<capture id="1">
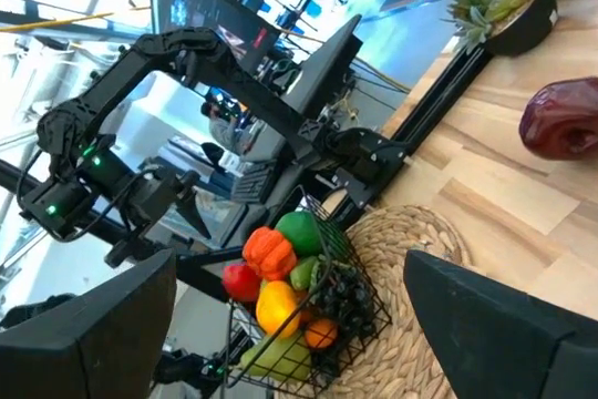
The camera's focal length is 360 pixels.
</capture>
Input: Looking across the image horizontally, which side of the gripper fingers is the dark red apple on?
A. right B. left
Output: A.
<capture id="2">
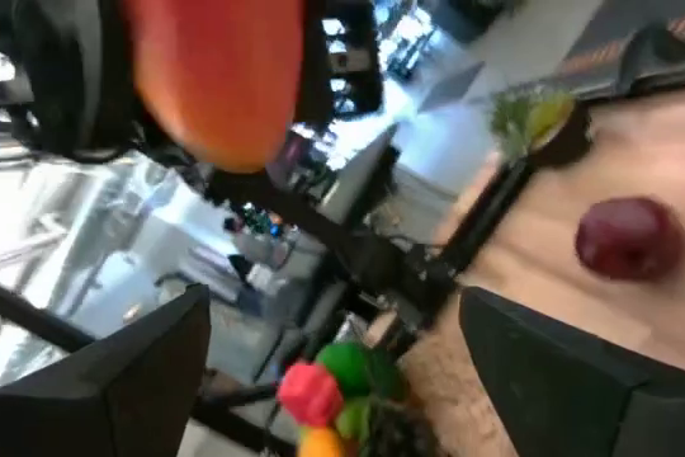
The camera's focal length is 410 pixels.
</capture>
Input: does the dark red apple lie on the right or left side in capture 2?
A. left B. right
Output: B.
